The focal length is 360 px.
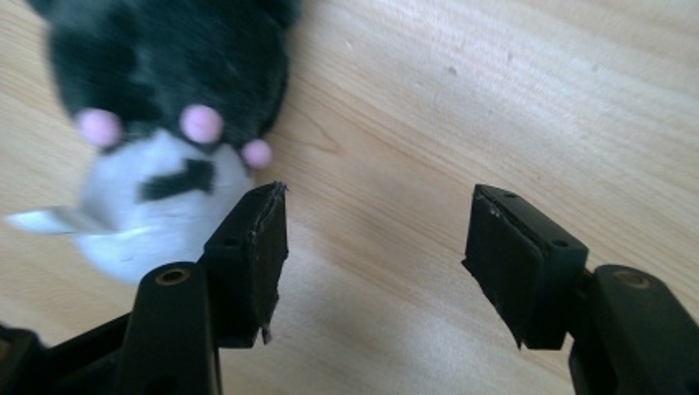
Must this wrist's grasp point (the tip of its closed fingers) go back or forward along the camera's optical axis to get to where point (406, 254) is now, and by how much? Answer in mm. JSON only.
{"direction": "forward", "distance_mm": 34}

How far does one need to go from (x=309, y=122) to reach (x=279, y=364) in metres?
0.103

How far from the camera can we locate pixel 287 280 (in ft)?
0.488

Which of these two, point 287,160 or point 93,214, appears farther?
point 287,160

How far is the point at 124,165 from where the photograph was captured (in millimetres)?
96

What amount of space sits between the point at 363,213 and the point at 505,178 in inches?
2.28

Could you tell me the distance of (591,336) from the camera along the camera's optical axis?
0.212ft

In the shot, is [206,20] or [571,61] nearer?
[206,20]

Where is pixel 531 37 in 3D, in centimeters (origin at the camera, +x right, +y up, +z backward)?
(7.0, 6.2, -13.6)

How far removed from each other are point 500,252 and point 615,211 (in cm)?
9.2

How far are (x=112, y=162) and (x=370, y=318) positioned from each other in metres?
0.108

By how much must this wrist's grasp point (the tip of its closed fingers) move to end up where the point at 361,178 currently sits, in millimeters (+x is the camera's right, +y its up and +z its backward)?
(-4, 14, -31)

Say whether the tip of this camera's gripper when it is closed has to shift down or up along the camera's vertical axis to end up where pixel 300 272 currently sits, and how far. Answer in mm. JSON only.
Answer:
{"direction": "down", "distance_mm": 25}

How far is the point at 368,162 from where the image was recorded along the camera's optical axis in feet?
0.470

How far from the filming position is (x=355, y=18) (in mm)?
138

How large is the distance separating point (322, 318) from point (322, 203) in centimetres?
4.9

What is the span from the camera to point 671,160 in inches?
5.49

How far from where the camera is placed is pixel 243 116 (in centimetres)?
11.1

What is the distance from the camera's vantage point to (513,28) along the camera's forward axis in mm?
136

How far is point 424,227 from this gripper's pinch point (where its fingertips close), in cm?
4.0

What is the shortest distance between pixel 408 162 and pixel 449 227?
0.103ft

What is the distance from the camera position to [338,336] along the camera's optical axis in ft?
0.494

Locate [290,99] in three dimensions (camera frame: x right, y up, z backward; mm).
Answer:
(-23, 39, -142)

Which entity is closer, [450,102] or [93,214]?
[93,214]

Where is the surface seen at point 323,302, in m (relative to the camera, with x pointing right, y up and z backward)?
(-0.010, -0.044, -0.149)
